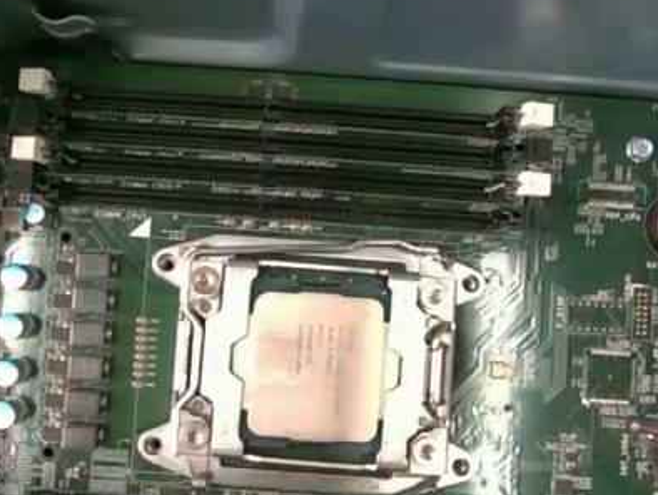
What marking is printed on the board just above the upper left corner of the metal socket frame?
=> A solid white triangle is printed there.
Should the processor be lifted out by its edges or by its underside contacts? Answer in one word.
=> Edges
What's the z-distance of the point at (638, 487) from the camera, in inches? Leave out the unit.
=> 8.3
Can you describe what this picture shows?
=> It shows a green computer motherboard with a processor held in a metal socket frame, below a row of dark memory slots with white and black end clips.
